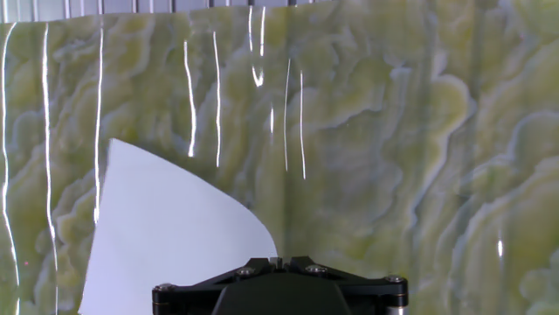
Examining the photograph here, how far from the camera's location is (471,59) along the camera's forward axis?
1.093 ft

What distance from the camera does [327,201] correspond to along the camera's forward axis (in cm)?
37.4

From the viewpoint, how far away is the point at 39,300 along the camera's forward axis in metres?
0.465

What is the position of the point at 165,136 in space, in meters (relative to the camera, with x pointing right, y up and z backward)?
(-0.120, 0.027, -0.402)

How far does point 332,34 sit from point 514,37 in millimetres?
148

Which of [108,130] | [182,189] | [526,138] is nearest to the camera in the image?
[526,138]

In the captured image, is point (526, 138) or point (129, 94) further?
point (129, 94)

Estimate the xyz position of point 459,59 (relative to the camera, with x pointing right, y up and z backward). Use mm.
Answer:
(149, 87, -335)

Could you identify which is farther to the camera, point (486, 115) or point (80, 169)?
point (80, 169)

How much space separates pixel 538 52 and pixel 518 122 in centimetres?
5.7

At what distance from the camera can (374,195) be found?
0.365 m

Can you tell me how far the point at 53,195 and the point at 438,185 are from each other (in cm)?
40.5

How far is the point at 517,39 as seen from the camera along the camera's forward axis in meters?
0.322

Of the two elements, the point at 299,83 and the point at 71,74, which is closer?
the point at 299,83

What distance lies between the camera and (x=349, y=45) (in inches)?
13.75

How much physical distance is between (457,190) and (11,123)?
47.2cm

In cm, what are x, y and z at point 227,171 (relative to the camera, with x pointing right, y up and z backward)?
(-5.5, -0.8, -39.1)

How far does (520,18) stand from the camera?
320 mm

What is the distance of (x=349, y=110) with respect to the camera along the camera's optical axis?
0.357 meters

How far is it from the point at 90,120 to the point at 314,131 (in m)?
0.237

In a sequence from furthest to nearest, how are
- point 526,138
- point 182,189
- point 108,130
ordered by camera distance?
point 108,130 → point 182,189 → point 526,138

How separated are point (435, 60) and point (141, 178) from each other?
294mm

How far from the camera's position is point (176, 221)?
15.03 inches
